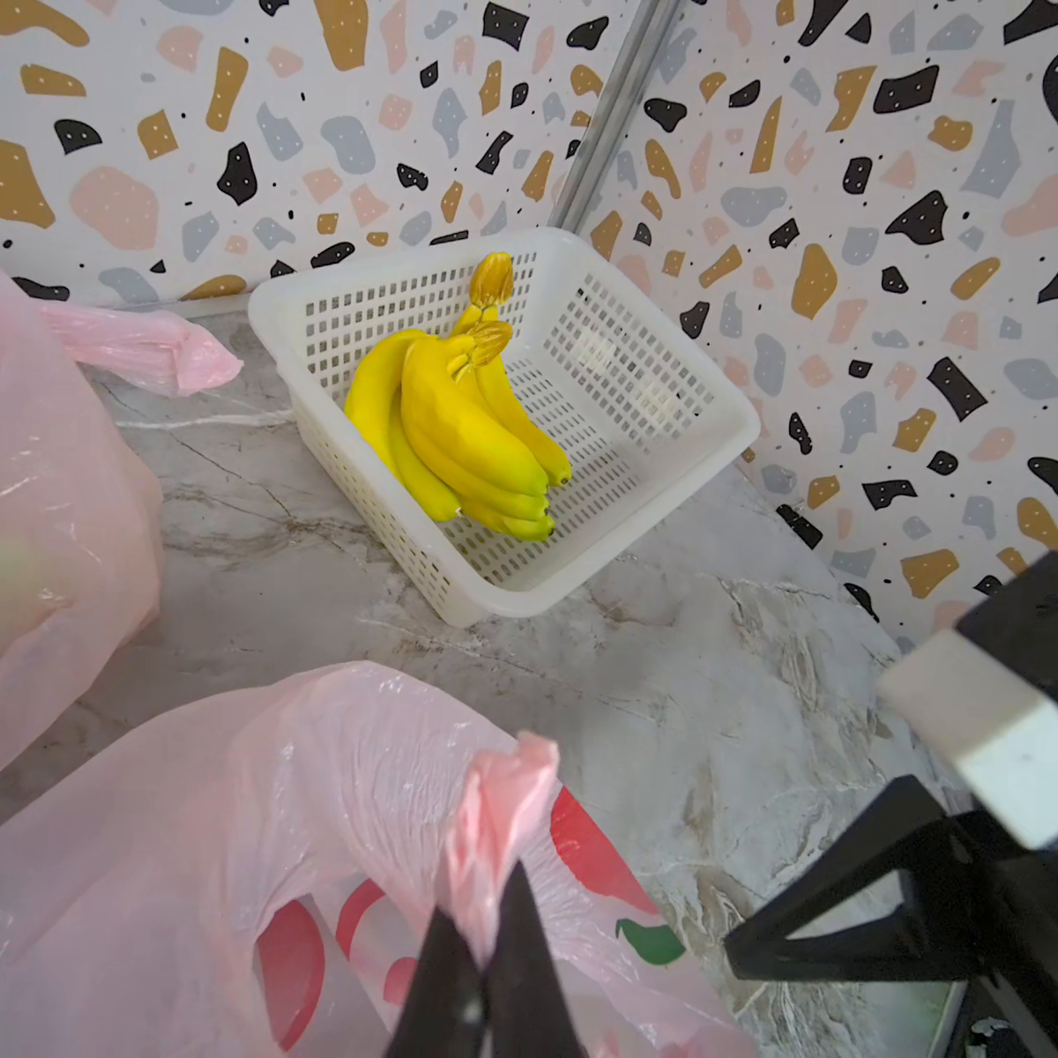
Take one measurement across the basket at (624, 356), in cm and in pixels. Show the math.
Physical span ≈ 26.5 cm
Edges: (394, 252), (623, 550)
Span in the image = √((623 − 394)² + (550 − 252)²) = 376 px
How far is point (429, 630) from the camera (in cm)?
40.7
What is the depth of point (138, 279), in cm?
47.2
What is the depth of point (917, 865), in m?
0.181
